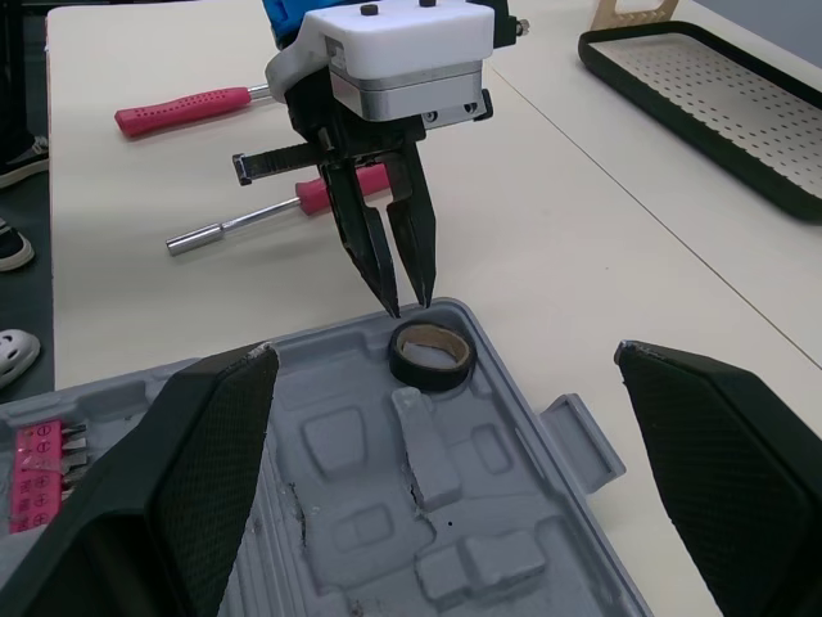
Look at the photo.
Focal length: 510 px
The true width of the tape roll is 4 centimetres.
